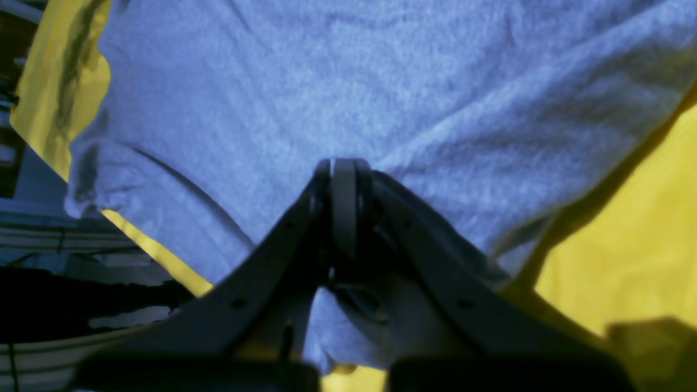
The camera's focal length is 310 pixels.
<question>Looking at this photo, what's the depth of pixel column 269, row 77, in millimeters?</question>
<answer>The camera is 256 mm from pixel column 269, row 77.</answer>
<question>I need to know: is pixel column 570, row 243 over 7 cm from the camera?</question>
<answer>yes</answer>
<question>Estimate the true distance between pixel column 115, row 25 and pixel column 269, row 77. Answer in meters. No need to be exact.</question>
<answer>Somewhere around 0.33 m.</answer>
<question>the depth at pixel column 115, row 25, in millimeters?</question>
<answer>Pixel column 115, row 25 sits about 414 mm away.</answer>
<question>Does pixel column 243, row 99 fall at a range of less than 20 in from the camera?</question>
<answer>yes</answer>
